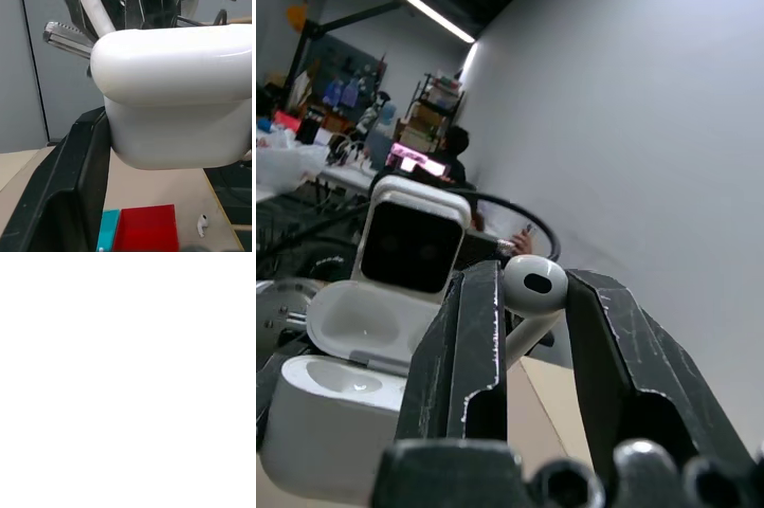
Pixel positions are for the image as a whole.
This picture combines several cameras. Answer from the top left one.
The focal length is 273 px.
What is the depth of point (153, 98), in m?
0.072
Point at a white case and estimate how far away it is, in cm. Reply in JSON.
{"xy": [182, 96], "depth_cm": 7.2}
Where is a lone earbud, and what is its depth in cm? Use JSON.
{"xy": [201, 225], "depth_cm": 34.5}
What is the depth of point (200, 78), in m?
0.069
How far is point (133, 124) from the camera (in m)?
0.087
